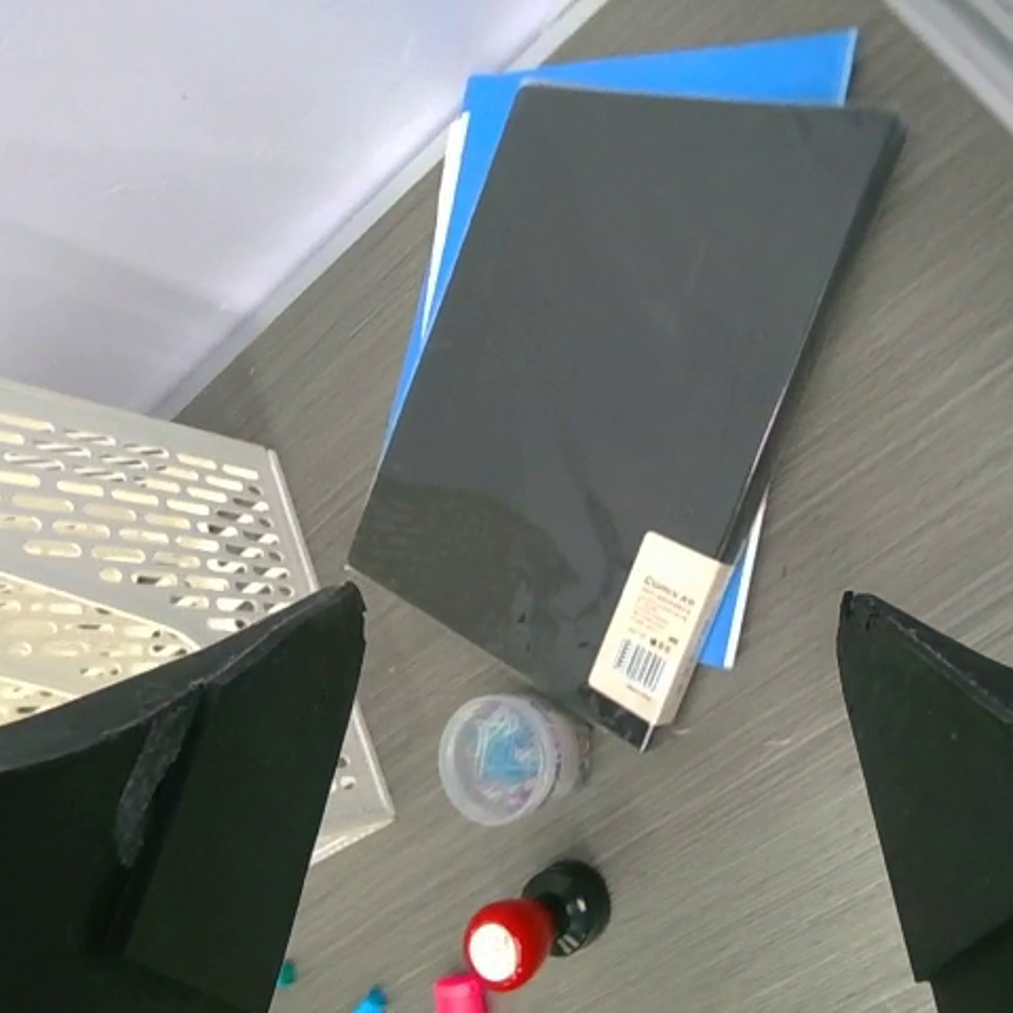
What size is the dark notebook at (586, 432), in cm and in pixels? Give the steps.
True size ≈ 30.3 cm
Edges: (498, 657), (717, 101)
Size in the image = √((717 − 498)² + (657 − 101)²) = 598 px
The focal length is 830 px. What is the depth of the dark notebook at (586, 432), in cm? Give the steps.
Depth = focal length × true size / size in the image = 830 × 30.3 / 598 = 42.1 cm
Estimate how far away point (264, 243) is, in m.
0.569
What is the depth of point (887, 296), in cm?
39.0
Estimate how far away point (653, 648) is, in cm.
38.0
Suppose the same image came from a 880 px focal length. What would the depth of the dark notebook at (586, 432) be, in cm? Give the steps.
Depth = focal length × true size / size in the image = 880 × 30.3 / 598 = 44.6 cm
